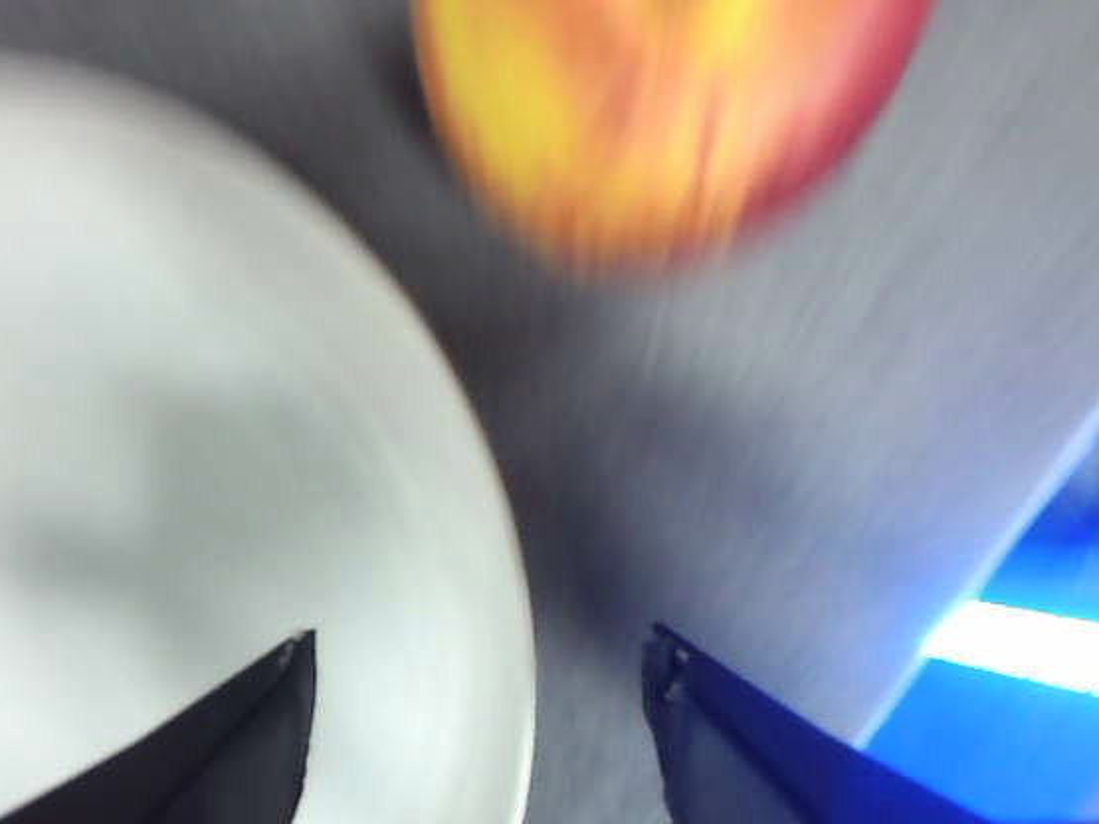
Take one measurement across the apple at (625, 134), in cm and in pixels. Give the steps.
True span ≈ 5.9 cm
Edge pixels: (438, 134), (860, 134)
Apparent span = 860 − 438 = 422 px
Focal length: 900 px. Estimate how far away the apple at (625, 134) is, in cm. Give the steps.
Depth = focal length × true span ÷ apparent span = 900 × 5.9 ÷ 422 = 12.6 cm
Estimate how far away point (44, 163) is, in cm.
16.7
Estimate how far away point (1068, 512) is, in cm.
19.3
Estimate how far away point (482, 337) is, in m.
0.168
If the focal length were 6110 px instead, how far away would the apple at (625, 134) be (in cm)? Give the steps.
Depth = focal length × true span ÷ apparent span = 6110 × 5.9 ÷ 422 = 85.4 cm
